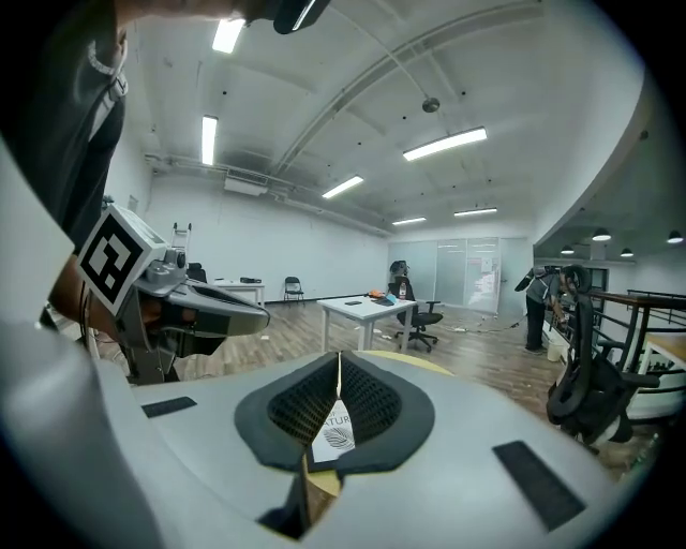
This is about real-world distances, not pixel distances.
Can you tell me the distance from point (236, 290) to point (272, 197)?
2.97 metres

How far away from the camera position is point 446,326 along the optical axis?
9.856ft

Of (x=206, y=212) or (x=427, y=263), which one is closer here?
(x=206, y=212)

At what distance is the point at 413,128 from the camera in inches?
86.98

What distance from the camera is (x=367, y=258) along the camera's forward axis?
254.95 inches

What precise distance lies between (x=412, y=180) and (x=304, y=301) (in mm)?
4821

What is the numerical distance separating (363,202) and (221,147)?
480.0 cm

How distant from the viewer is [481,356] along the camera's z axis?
5.524 feet

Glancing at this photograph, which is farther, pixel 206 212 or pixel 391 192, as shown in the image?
pixel 391 192

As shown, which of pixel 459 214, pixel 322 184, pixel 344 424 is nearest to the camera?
pixel 344 424

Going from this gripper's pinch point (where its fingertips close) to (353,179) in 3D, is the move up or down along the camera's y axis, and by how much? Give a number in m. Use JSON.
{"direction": "up", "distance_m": 1.876}

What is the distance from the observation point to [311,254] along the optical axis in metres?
4.99

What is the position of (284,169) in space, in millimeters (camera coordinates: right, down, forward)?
(-1357, -2507, 3452)

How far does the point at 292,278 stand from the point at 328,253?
153.0 centimetres

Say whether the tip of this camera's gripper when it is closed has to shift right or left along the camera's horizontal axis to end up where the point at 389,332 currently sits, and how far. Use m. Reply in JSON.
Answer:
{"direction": "right", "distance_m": 0.887}

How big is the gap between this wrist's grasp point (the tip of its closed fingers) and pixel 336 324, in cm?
315.1

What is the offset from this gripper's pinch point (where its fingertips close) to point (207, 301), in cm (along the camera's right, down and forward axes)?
(-11.8, -2.6, 2.0)

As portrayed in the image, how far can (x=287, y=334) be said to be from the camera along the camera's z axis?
250.1cm

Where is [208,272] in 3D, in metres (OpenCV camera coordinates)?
(-3.161, -0.002, 3.270)

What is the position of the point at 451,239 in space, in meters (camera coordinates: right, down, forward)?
(3.908, -1.172, 4.997)

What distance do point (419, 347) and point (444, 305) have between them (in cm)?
378.3

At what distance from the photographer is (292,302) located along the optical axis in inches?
185.82

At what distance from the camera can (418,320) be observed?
2145 mm

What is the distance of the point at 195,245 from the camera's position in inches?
119.79

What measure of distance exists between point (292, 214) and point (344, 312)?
4.10 meters

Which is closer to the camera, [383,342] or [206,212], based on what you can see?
[383,342]

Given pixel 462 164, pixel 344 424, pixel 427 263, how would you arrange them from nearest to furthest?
pixel 344 424
pixel 462 164
pixel 427 263
